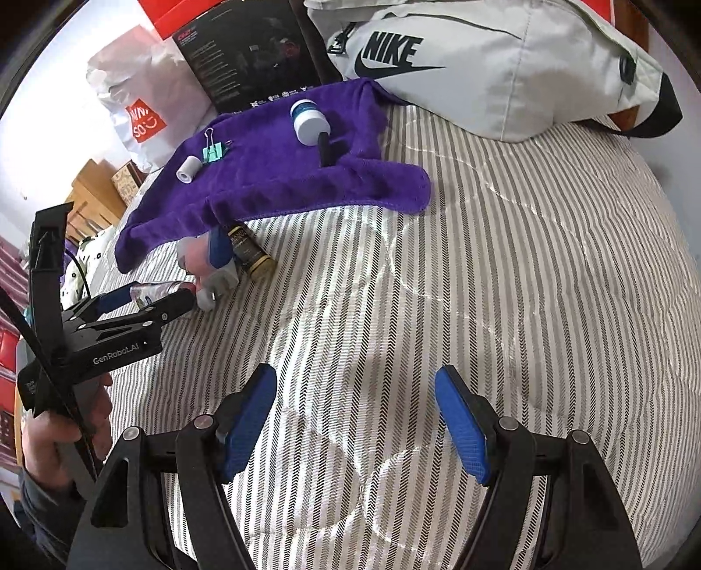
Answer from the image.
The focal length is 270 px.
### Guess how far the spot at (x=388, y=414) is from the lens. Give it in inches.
5.5 inches or so.

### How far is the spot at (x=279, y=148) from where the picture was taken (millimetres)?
Around 277 millimetres.

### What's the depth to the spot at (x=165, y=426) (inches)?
I'd estimate 6.5 inches.

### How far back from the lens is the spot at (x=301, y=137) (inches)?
It's 9.6 inches away.

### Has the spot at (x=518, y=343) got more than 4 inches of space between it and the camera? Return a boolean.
true

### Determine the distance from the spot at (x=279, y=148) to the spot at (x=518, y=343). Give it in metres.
Just about 0.311 metres.

